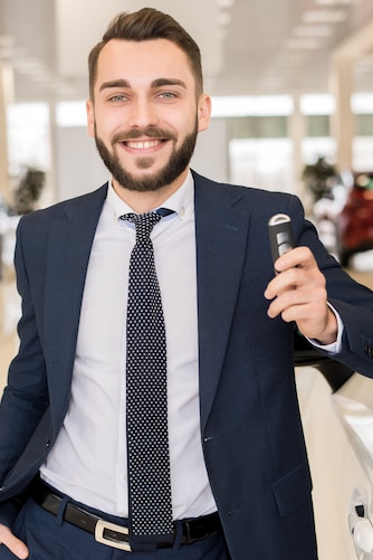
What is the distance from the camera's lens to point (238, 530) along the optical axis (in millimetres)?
1624

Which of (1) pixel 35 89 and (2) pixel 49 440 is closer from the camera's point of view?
(2) pixel 49 440

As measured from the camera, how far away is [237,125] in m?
40.3

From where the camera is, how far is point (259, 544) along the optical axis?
5.40ft

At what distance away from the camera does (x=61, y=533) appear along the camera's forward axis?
173 centimetres

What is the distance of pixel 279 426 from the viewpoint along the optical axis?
5.42ft

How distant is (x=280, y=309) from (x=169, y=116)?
49 centimetres

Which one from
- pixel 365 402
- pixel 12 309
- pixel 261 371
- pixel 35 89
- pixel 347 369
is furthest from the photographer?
pixel 35 89

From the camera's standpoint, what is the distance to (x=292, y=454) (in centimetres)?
169

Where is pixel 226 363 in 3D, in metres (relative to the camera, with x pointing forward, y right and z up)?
(1.63, 0.06, -0.13)

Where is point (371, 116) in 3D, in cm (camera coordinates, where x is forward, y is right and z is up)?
(4004, 721, 636)

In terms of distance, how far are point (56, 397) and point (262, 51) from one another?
25.2 m

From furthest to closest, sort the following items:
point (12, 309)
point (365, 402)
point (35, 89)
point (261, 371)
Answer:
point (35, 89) > point (12, 309) > point (365, 402) > point (261, 371)

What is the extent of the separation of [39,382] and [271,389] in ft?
1.61

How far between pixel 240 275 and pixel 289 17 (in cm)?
1947

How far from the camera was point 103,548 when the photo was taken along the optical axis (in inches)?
65.9

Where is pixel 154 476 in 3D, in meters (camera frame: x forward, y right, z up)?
(1.66, -0.05, -0.32)

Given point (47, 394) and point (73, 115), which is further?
point (73, 115)

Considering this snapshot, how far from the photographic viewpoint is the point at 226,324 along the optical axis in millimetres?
1624

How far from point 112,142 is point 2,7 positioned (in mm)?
17767

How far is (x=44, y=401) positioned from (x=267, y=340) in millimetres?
515

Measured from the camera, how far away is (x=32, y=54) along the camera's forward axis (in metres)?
25.4

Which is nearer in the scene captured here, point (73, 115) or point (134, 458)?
point (134, 458)
